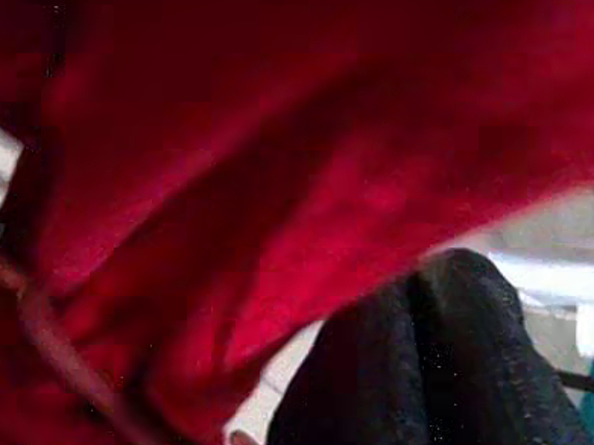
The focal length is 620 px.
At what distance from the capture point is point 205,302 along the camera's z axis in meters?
0.090

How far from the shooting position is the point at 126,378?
11.4 cm

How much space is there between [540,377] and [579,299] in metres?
0.711

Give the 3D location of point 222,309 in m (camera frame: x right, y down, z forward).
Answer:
(-0.010, 0.012, 0.087)

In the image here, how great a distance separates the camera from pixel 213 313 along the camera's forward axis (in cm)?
8.9

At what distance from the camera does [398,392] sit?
62mm

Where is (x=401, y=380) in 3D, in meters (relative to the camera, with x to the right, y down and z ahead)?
(0.011, 0.016, 0.063)

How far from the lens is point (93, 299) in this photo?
109 mm

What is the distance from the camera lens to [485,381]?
0.204ft

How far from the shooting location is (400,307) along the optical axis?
0.232 feet

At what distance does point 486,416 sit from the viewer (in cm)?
5.9

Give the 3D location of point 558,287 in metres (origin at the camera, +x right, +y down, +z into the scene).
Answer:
(0.301, 0.076, 0.685)

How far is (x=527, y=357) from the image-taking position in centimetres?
6.5
